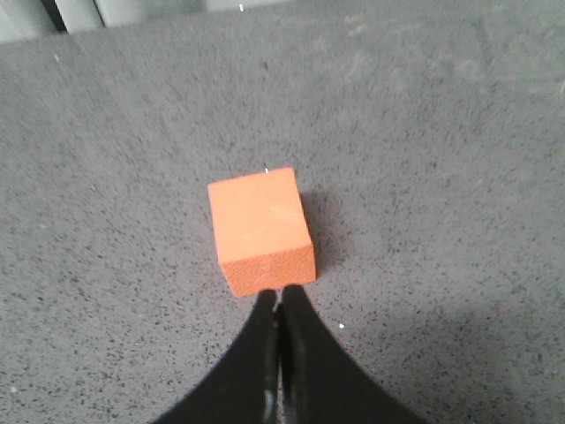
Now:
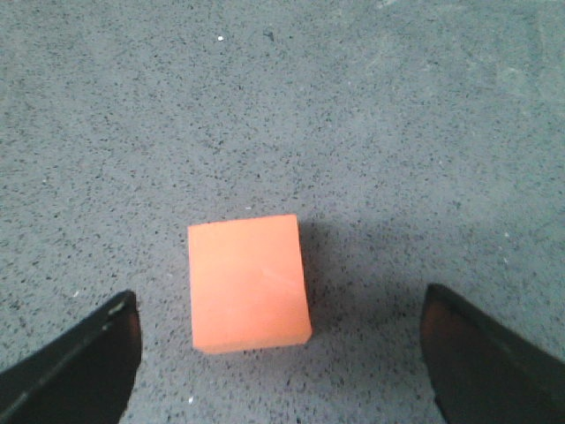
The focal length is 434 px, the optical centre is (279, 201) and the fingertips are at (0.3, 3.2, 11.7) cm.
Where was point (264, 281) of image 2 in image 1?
[271, 214]
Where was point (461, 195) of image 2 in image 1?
[436, 157]
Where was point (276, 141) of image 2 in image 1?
[277, 138]
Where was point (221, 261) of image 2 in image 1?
[235, 205]
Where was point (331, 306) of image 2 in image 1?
[335, 252]
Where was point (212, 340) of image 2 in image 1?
[233, 258]
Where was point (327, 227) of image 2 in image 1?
[325, 194]
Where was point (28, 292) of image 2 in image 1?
[84, 269]
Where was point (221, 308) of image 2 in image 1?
[238, 236]
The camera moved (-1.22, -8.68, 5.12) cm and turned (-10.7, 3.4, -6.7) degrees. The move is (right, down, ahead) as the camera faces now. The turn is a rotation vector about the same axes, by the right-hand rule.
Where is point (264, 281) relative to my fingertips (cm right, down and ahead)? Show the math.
Same point in image 1: (271, 214)
Lens distortion: small
Without the rotation = (271, 214) rotated by (10.7, -3.4, 6.7) degrees = (248, 130)
Disparity in y = 130 - 281 = -151 px
Pixels from centre = 130 - 201 = -71 px
Depth = (focal length * move down - pixels from centre * move ahead) / disparity = (434 * (-8.68) - (-71) * 5.12) / (-151) = (-3767.12 - (-363.52)) / (-151) = -3403.6 / (-151) = 22.5 cm
Right of the camera = (x - centre x) * depth / focal length = (264 - 279) * 22.5 / 434 = -0.8 cm
Down from the camera = (y - centre y) * depth / focal length = (281 - 201) * 22.5 / 434 = 4.1 cm
From the fingertips = (right, down, depth) - fingertips = (-0.8, 4.1, 22.5) - (0.3, 3.2, 11.7) = (-1.1, 0.9, 10.8) cm
Would closing now pinch that exact spot? no
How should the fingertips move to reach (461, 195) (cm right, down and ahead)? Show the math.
Same point in image 1: (436, 157)
Lens distortion: small
Without the rotation = (436, 157) rotated by (10.7, -3.4, 6.7) degrees = (421, 92)
Disparity in y = 92 - 195 = -103 px
Pixels from centre = 92 - 201 = -109 px
Depth = (focal length * move down - pixels from centre * move ahead) / disparity = (434 * (-8.68) - (-109) * 5.12) / (-103) = (-3767.12 - (-558.08)) / (-103) = -3209.04 / (-103) = 31.2 cm
Right of the camera = (x - centre x) * depth / focal length = (461 - 279) * 31.2 / 434 = 13.1 cm
Down from the camera = (y - centre y) * depth / focal length = (195 - 201) * 31.2 / 434 = -0.4 cm
From the fingertips = (right, down, depth) - fingertips = (13.1, -0.4, 31.2) - (0.3, 3.2, 11.7) = (12.8, -3.6, 19.5) cm
Would closing now pinch that exact spot? no
